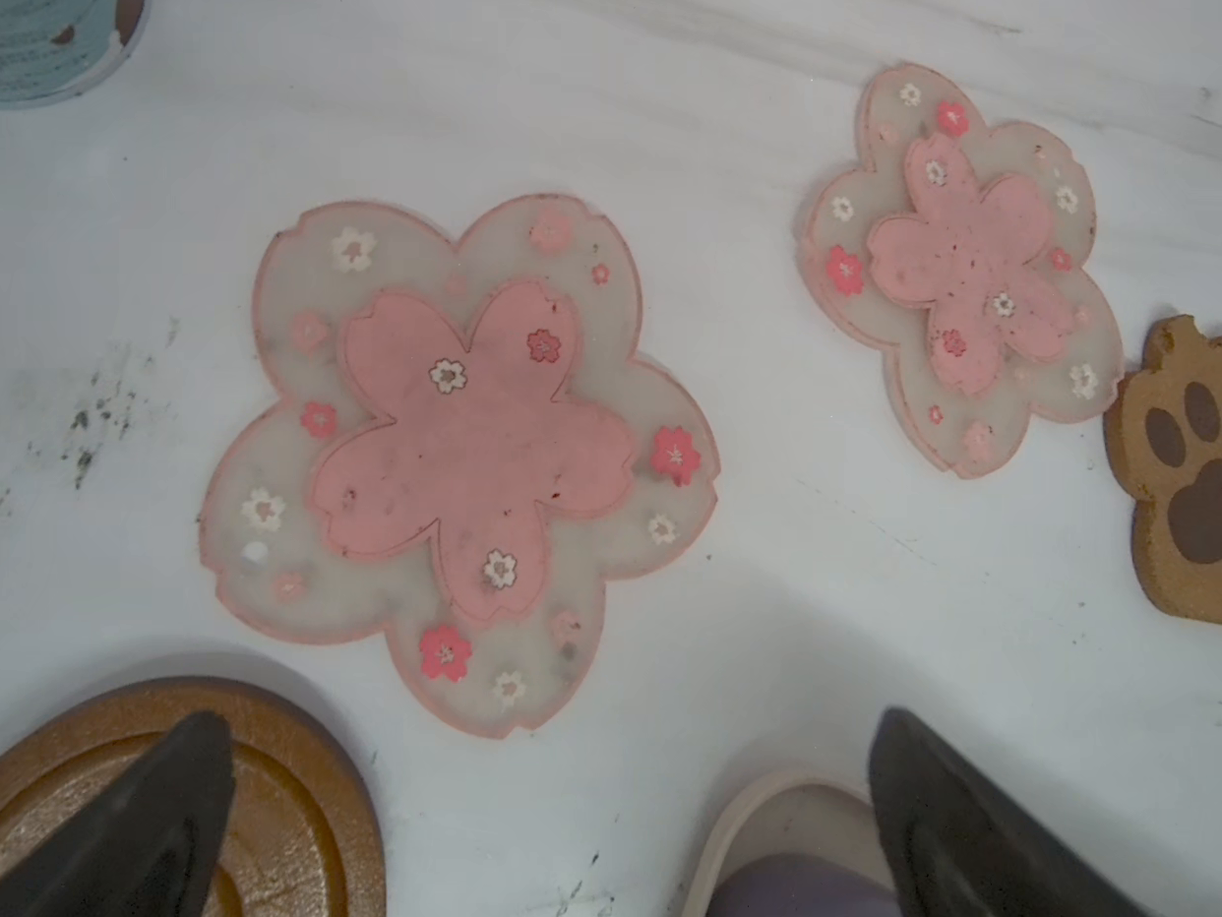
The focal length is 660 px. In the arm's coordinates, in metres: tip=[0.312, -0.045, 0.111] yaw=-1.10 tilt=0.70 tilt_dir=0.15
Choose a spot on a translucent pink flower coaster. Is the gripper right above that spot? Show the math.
Translucent pink flower coaster: pixel (478, 467)
Where the gripper would land: (452, 633)
Gap right in the image ≈ 0.007 m
Gap up in the image ≈ 0.044 m
Image right, in the arm's axes = (cos(yaw), sin(yaw)) = (cos(-1.10), sin(-1.10)) = (0.454, -0.891)
Image up, in the arm's axes = (-sin(yaw), cos(yaw)) = (0.891, 0.454)
Move = gap right · image right + gap up · image up = 0.007 · (0.454, -0.891) + 0.044 · (0.891, 0.454) = (0.042, 0.014) m
New position = tip + move = (0.312, -0.045) + (0.042, 0.014) = (0.354, -0.031) m
Length of the move = √(0.042² + 0.014²) = 0.044 m
Lined up (within 0.02 m)? 0.044 ≥ 0.02, so no
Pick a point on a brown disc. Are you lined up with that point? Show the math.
Brown disc: pixel (295, 901)
Where the gripper would land: (452, 633)
Gap right in the image ≈ -0.039 m
Gap up in the image ≈ -0.057 m
Image right, in the arm's axes = (cos(yaw), sin(yaw)) = (cos(-1.10), sin(-1.10)) = (0.454, -0.891)
Image up, in the arm's axes = (-sin(yaw), cos(yaw)) = (0.891, 0.454)
Move = gap right · image right + gap up · image up = -0.039 · (0.454, -0.891) + (-0.057) · (0.891, 0.454) = (-0.068, 0.009) m
New position = tip + move = (0.312, -0.045) + (-0.068, 0.009) = (0.244, -0.036) m
Length of the move = √((-0.068)² + 0.009²) = 0.069 m
Lined up (within 0.02 m)? 0.069 ≥ 0.02, so no
